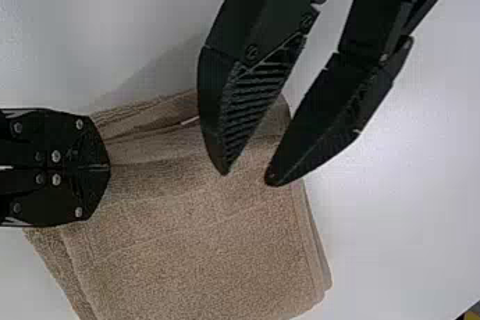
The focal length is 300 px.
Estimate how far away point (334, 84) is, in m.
0.166
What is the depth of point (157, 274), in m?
0.221
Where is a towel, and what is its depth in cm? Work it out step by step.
Location: (192, 258)
Edge pixels: (42, 256), (304, 191)
Span in the image = sqrt((304 - 42)**2 + (256 - 191)**2) = 270 px
True span ~ 18.8 cm
Distance = focal length * true span / span in the image = 300 * 18.8 / 270 = 20.9 cm
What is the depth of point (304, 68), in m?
0.232
